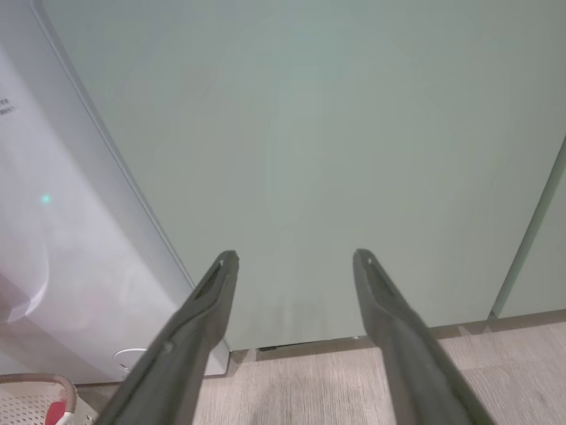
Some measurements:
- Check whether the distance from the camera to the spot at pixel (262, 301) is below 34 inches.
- yes
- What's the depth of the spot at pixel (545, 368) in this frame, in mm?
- around 432 millimetres
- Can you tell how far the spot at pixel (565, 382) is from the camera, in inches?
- around 16.0 inches
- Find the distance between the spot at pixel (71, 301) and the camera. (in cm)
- around 37.8 centimetres
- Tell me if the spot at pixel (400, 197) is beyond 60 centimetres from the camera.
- no
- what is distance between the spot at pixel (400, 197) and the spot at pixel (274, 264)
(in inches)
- around 6.5 inches
